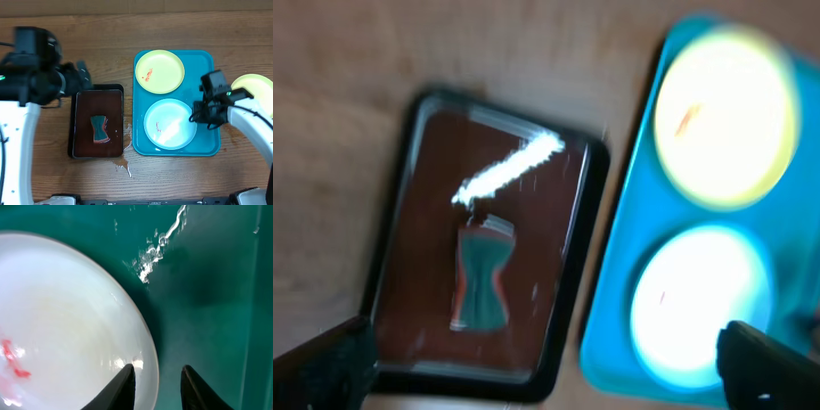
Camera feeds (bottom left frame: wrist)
Query: Say whether the arm needs to shift left or right to align with the plate at x=51, y=319.
Result: left
Query: How far forward of the tool tip is the plate at x=51, y=319, along the tool axis (inches)?
Result: 2.2
